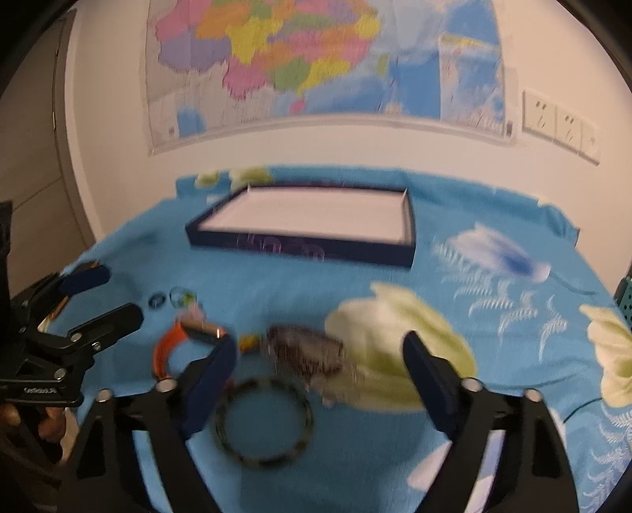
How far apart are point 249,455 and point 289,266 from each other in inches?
7.34

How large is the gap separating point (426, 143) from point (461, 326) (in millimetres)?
359

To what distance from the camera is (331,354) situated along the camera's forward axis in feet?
0.539

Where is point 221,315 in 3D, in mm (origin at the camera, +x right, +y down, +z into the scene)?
(-86, 38, 203)

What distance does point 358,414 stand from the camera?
0.418 ft

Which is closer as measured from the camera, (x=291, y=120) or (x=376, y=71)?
(x=376, y=71)

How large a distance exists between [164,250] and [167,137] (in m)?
0.459

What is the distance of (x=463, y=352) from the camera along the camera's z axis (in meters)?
0.149

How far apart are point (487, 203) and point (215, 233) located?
469mm

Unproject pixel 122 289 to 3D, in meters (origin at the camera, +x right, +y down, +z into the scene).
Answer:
(-0.248, 0.021, 0.234)

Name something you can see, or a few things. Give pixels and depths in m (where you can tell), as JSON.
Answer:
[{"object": "orange band", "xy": [168, 347]}, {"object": "map", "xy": [316, 59]}, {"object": "beaded bracelet", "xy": [221, 422]}, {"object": "dark blue tray", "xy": [300, 249], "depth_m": 0.262}, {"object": "dark bangle", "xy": [264, 424]}]

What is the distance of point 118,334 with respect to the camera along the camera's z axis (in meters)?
0.103

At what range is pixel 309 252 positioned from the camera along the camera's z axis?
262 mm

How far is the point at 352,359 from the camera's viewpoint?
0.527 ft

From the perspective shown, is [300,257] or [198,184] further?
[198,184]

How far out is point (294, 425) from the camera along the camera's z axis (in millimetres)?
124

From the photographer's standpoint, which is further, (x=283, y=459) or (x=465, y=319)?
(x=465, y=319)

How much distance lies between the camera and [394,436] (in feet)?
0.368
